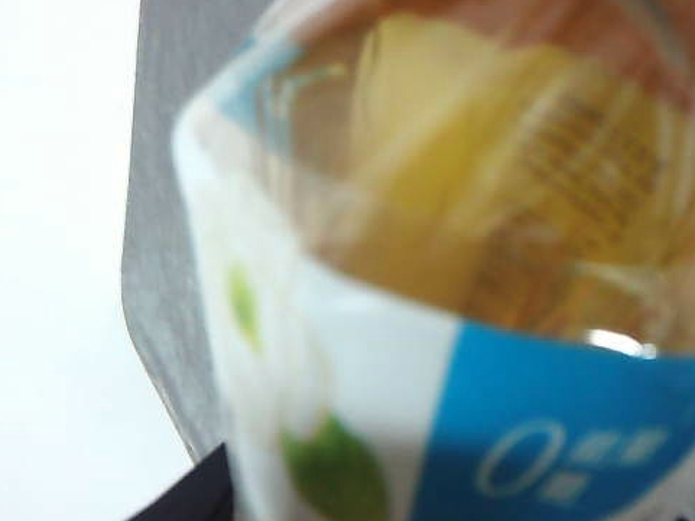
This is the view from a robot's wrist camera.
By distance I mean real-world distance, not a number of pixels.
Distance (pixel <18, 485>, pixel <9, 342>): 0.155 m
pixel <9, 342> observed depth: 0.706 m
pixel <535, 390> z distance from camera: 0.259 m
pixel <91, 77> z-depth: 0.572 m
